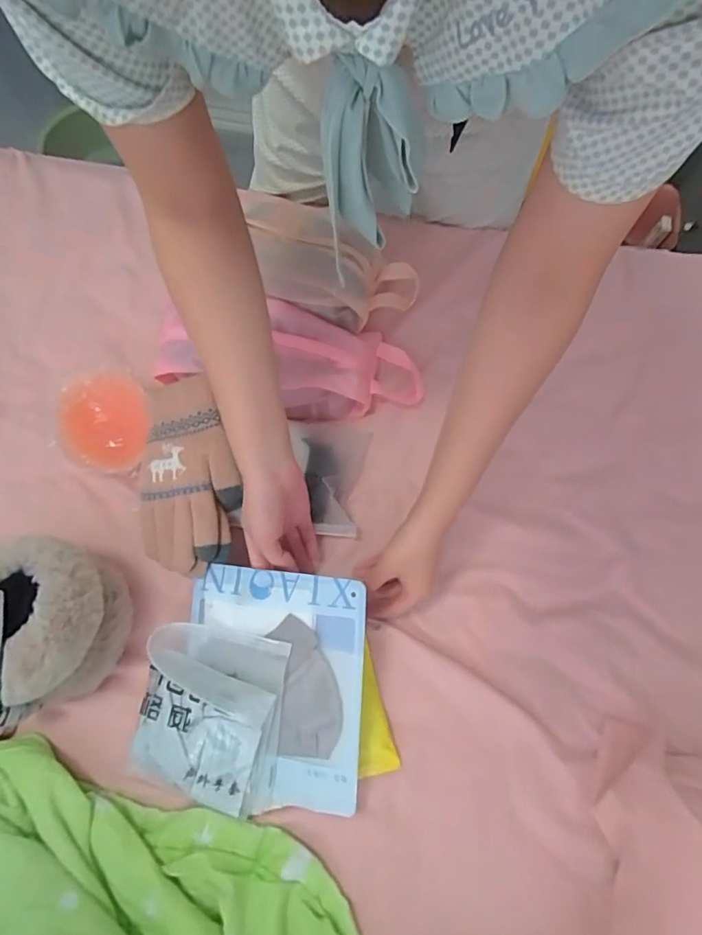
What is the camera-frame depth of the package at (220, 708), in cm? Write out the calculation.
Opposite edges: (225, 628), (198, 804)
Real span parallel to the image plane ≈ 16.3 cm
Span in pixels = √((225 − 198)² + (804 − 628)²) = 178 px
Focal length ≈ 510 px
Distance = focal length × real span / span in pixels = 510 × 16.3 / 178 = 46.7 cm
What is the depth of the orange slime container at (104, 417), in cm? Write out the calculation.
Opposite edges: (106, 373), (106, 472)
Real span parallel to the image plane ≈ 11.2 cm
Span in pixels = 472 − 373 = 99 px
Distance = focal length × real span / span in pixels = 510 × 11.2 / 99 = 57.7 cm
